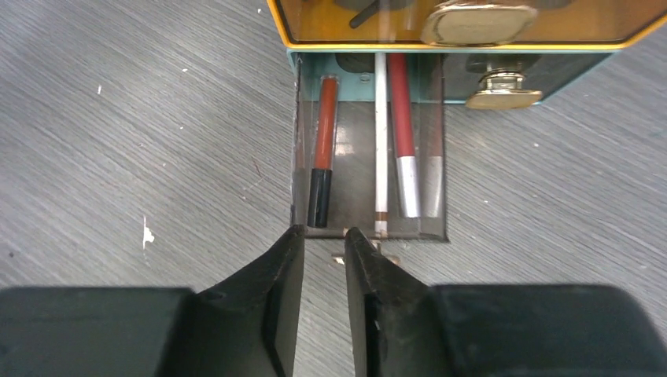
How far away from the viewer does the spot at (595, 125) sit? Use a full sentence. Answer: From where the picture was taken, the spot at (595, 125) is about 0.232 meters away.
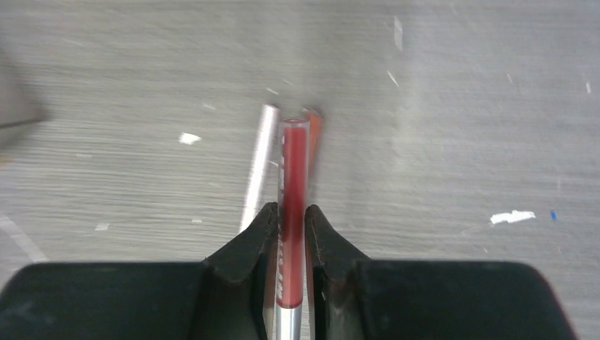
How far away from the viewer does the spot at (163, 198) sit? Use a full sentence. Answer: From where the picture was taken, the spot at (163, 198) is about 0.231 meters away.
